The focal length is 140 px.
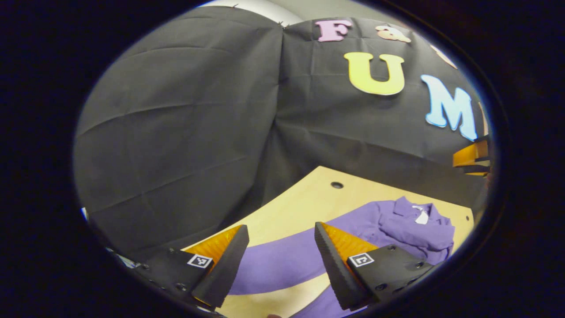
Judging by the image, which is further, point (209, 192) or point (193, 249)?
point (209, 192)

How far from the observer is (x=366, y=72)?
0.518 metres

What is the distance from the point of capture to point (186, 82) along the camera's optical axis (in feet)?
1.605

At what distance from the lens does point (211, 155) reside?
2.386 ft

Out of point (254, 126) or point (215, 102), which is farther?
point (254, 126)

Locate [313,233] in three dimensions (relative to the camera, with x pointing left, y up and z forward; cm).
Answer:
(-8.0, -20.7, 31.3)

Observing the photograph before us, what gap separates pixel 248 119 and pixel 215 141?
0.272m

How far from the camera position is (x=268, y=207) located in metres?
0.411

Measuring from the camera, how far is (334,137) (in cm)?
74.2

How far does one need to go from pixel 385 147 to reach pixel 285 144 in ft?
2.160

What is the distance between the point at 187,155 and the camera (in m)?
0.619

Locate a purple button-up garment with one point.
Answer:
(397, 222)

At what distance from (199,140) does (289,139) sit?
1.913 feet

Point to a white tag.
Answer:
(422, 216)

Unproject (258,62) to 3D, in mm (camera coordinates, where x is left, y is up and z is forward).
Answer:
(162, 789, 738)

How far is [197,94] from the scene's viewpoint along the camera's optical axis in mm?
560

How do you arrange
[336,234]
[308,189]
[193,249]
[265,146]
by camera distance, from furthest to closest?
[265,146] → [308,189] → [336,234] → [193,249]

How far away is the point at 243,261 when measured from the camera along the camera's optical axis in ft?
0.726

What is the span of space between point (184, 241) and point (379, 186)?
4.004ft

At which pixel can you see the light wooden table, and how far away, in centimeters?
[304,206], 42.5 centimeters
